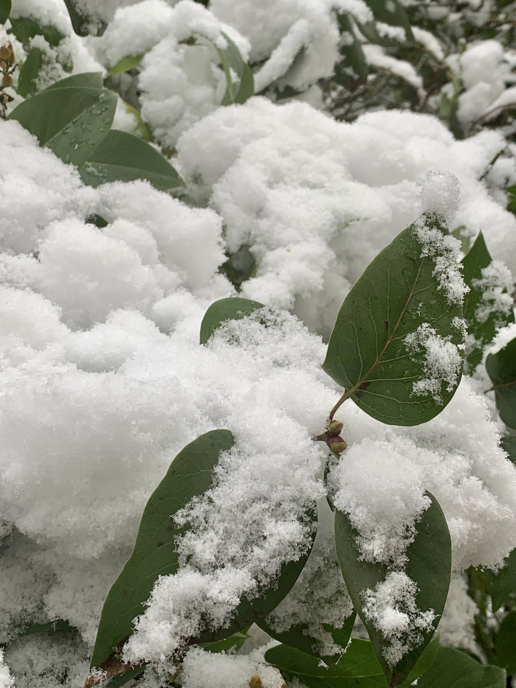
- From where this photo was taken, how far away is the green leaf @ (157, 539) in inches?
- 7.3 inches
- Compute the depth of the spot at pixel (433, 457) in camera coordinates. [inches]
- 8.5 inches
- Estimate the true distance between the green leaf @ (157, 539) and the spot at pixel (433, 457). [inches]
- 3.7 inches
- Report the depth value at the spot at pixel (125, 532). [inches]
- 8.0 inches
- Quick sanity check: the spot at pixel (4, 327) more than 7 inches out from the camera?
- yes
